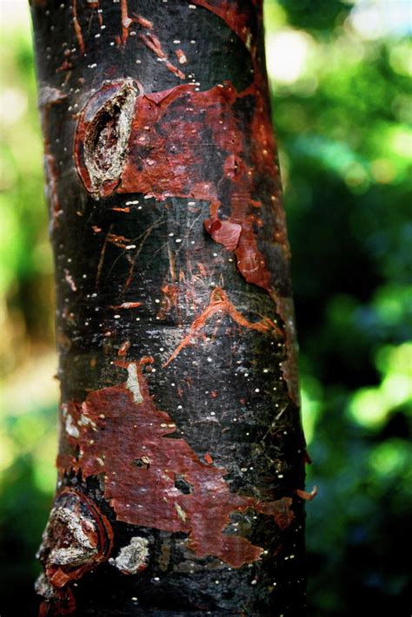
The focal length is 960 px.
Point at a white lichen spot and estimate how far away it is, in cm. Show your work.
Position in the image: (132, 556)
Edges: (121, 571), (147, 539)
Apparent span = √((147 − 121)² + (571 − 539)²) = 41 px
Actual span ≈ 2.0 cm
Depth = focal length × actual span / apparent span = 960 × 2.0 / 41 = 46.8 cm
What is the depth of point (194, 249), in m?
0.470
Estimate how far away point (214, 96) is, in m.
0.480
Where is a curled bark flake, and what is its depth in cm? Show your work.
Position in the image: (230, 311)
Edges: (165, 362), (270, 319)
Apparent span = √((270 − 165)² + (362 − 319)²) = 113 px
Actual span ≈ 5.6 cm
Depth = focal length × actual span / apparent span = 960 × 5.6 / 113 = 47.6 cm
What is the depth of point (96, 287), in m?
0.480
